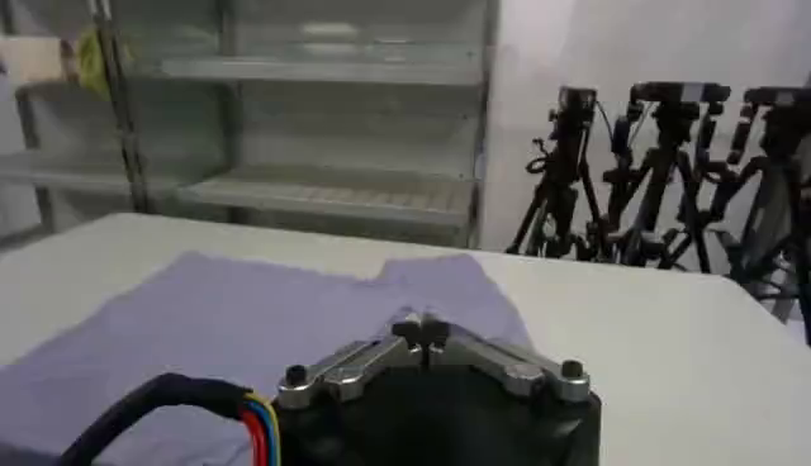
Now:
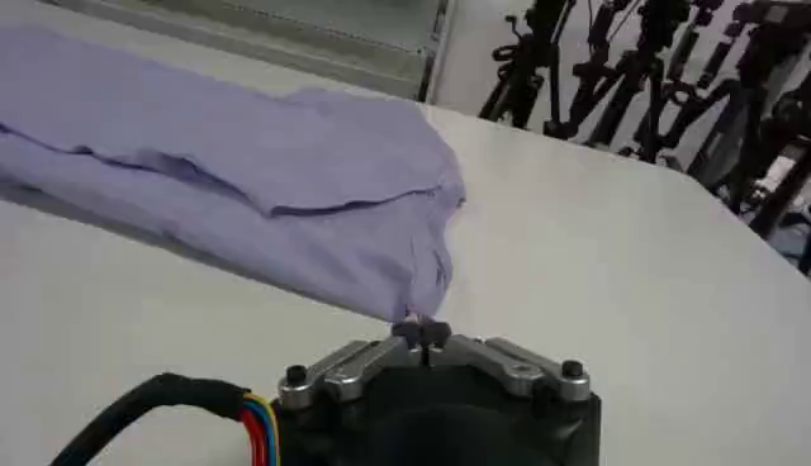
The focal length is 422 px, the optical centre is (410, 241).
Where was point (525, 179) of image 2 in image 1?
[576, 319]
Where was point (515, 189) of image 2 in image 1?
[568, 333]
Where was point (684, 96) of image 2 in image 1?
[717, 176]
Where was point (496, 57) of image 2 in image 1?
[529, 170]
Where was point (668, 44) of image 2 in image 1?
[687, 139]
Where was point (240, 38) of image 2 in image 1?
[314, 199]
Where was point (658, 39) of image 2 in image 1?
[677, 136]
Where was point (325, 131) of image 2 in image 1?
[410, 306]
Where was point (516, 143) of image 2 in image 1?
[563, 279]
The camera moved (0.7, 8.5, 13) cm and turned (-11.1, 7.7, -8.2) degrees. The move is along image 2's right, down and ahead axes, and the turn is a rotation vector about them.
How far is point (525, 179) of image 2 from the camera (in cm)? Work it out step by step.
In image 1: (576, 319)
Lens distortion: small
With the camera's turn undone = (576, 319) rotated by (11.1, -7.7, 8.2) degrees = (505, 253)
Disparity in y = 253 - 179 = 74 px
Pixels from centre = 253 - 241 = 12 px
Depth = (focal length × move down - pixels from centre × move ahead) / disparity = (422 × 8.5 - 12 × 13) / 74 = (3587 - 156) / 74 = 3431 / 74 = 46.4 cm
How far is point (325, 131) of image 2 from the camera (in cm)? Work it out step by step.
In image 1: (410, 306)
Lens distortion: small
With the camera's turn undone = (410, 306) rotated by (11.1, -7.7, 8.2) degrees = (350, 219)
Disparity in y = 219 - 131 = 88 px
Pixels from centre = 219 - 241 = -22 px
Depth = (focal length × move down - pixels from centre × move ahead) / disparity = (422 × 8.5 - (-22) × 13) / 88 = (3587 - (-286)) / 88 = 3873 / 88 = 44.0 cm
